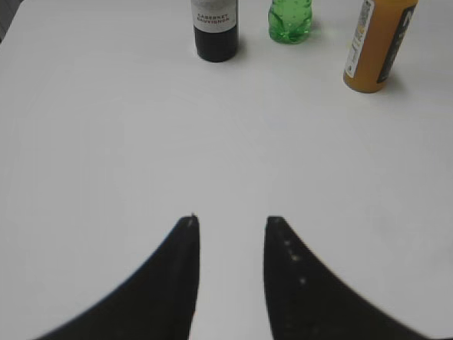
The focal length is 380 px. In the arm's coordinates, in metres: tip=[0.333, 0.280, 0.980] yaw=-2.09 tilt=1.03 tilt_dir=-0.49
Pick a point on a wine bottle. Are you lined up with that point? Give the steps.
Wine bottle: at (213, 14)
Where the gripper would land, going straight down: below the image
Gap right in the image ≈ -0.028 m
Gap up in the image ≈ 0.387 m
Image right, in the arm's axes = (cos(yaw), sin(yaw)) = (cos(-2.09), sin(-2.09)) = (-0.496, -0.868)
Image up, in the arm's axes = (-sin(yaw), cos(yaw)) = (0.868, -0.496)
Move = gap right × image right + gap up × image up = -0.028 × (-0.496, -0.868) + 0.387 × (0.868, -0.496) = (0.350, -0.168) m
Target = tip + move = (0.333, 0.280) + (0.350, -0.168) = (0.683, 0.112) m
Length of the move = √(0.350² + (-0.168)²) = 0.388 m
Lined up (within 0.02 m)? 0.388 ≥ 0.02, so no
